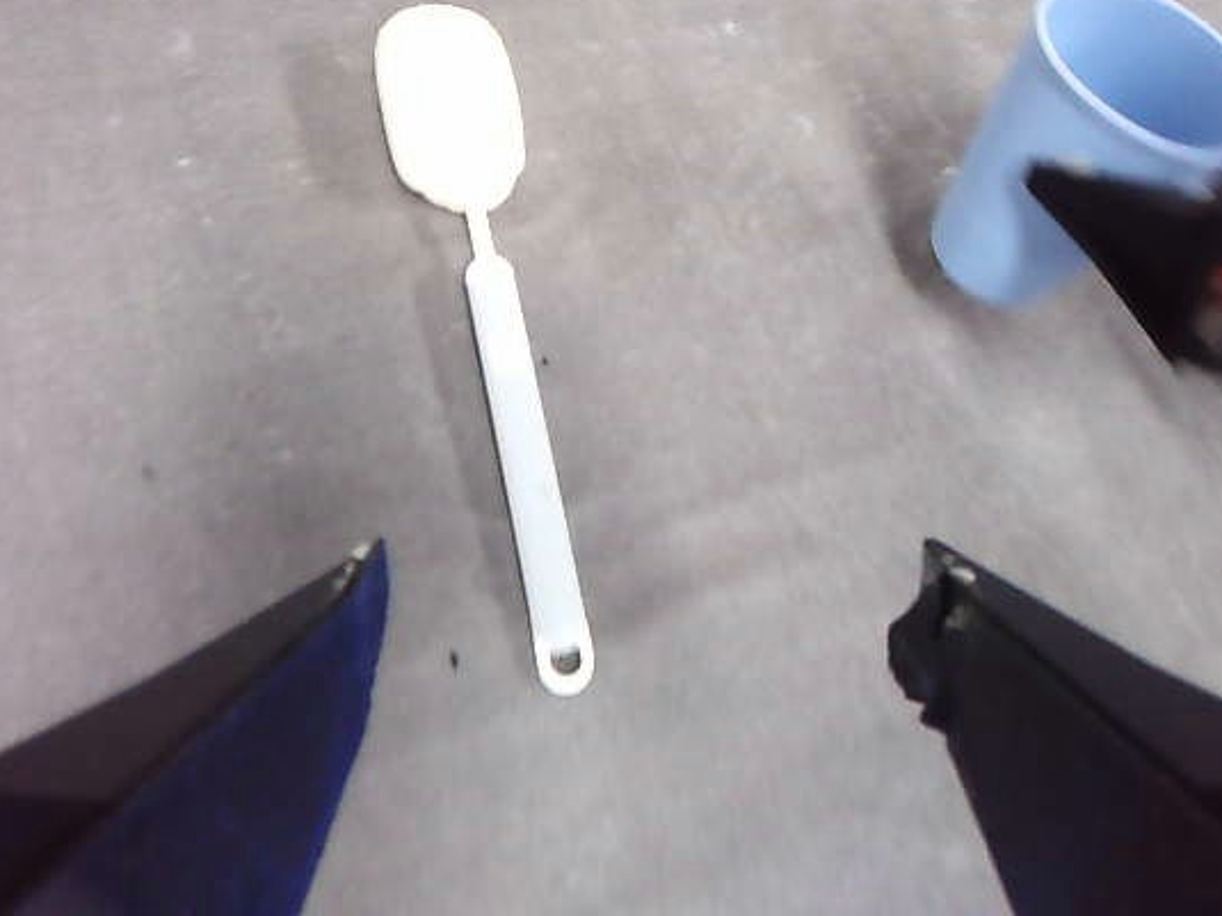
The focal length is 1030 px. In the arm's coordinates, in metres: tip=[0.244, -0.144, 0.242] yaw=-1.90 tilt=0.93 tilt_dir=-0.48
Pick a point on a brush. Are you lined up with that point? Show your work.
Brush: at (503, 371)
Going straight down, the gripper lands at: (506, 845)
Gap right in the image ≈ -0.014 m
Gap up in the image ≈ 0.157 m
Image right, in the arm's axes = (cos(yaw), sin(yaw)) = (cos(-1.90), sin(-1.90)) = (-0.323, -0.946)
Image up, in the arm's axes = (-sin(yaw), cos(yaw)) = (0.946, -0.323)
Move = gap right × image right + gap up × image up = -0.014 × (-0.323, -0.946) + 0.157 × (0.946, -0.323) = (0.153, -0.037) m
New position = tip + move = (0.244, -0.144) + (0.153, -0.037) = (0.397, -0.181) m
Distance to move = √(0.153² + (-0.037)²) = 0.157 m
Lined up (within 0.02 m)? 0.157 ≥ 0.02, so no
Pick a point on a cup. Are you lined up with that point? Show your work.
Cup: at (1092, 129)
Going straight down, the gripper lands at: (506, 845)
Gap right in the image ≈ 0.169 m
Gap up in the image ≈ 0.202 m
Image right, in the arm's axes = (cos(yaw), sin(yaw)) = (cos(-1.90), sin(-1.90)) = (-0.323, -0.946)
Image up, in the arm's axes = (-sin(yaw), cos(yaw)) = (0.946, -0.323)
Move = gap right × image right + gap up × image up = 0.169 × (-0.323, -0.946) + 0.202 × (0.946, -0.323) = (0.137, -0.225) m
New position = tip + move = (0.244, -0.144) + (0.137, -0.225) = (0.381, -0.369) m
Distance to move = √(0.137² + (-0.225)²) = 0.263 m
Lined up (within 0.02 m)? 0.263 ≥ 0.02, so no
